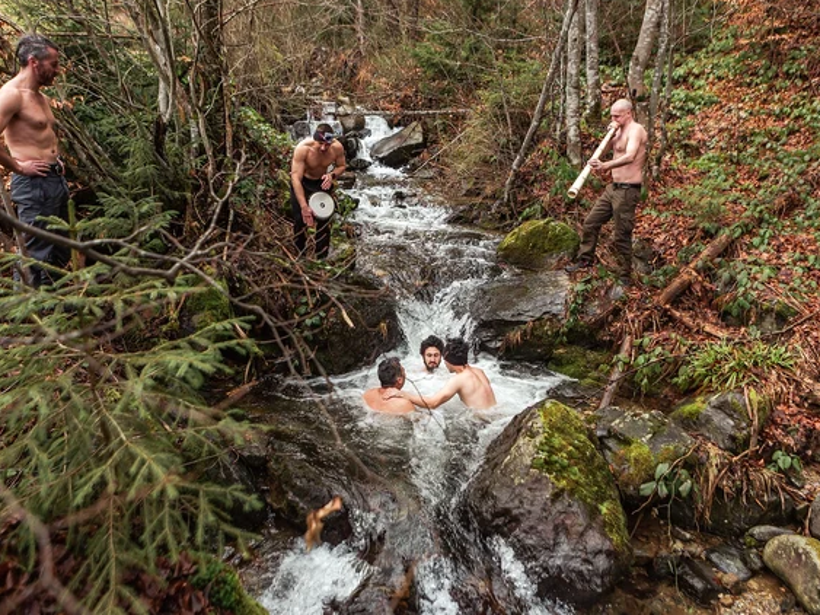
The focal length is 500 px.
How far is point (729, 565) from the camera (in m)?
3.855
